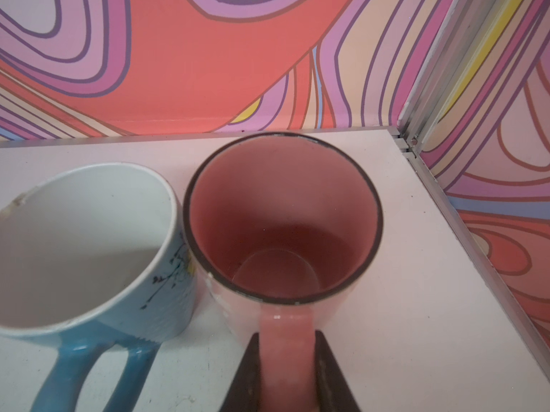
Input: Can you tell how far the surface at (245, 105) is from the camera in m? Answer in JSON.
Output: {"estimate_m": 0.329}
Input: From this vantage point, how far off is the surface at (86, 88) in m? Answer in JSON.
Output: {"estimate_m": 0.294}
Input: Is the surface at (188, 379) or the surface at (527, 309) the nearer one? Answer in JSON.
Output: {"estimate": "surface at (188, 379)"}
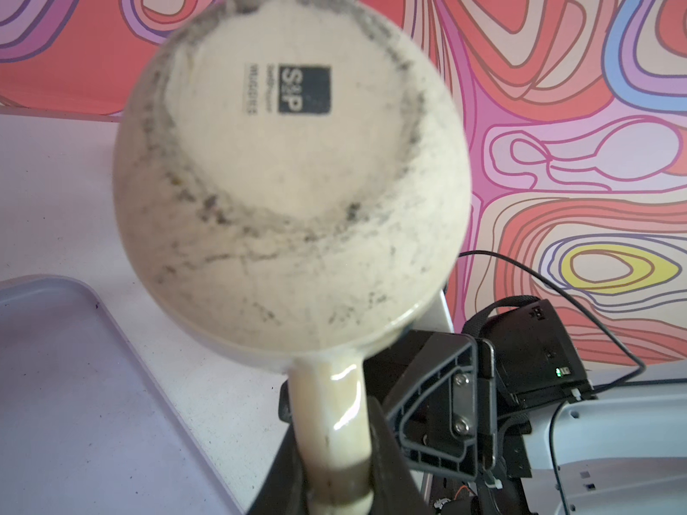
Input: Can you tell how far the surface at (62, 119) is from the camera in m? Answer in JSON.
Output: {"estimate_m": 0.387}
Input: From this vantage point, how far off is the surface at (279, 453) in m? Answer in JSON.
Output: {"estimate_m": 0.070}
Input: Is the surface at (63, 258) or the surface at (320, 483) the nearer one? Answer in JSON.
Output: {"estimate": "surface at (320, 483)"}
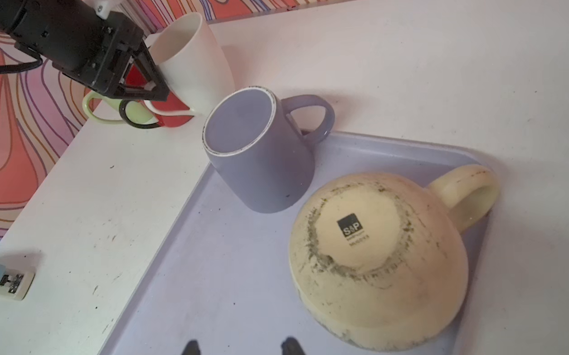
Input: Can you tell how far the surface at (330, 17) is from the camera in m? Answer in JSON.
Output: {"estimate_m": 0.445}
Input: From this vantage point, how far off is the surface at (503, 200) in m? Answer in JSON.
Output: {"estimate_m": 0.249}
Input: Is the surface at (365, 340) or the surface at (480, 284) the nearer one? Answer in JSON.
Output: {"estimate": "surface at (365, 340)"}
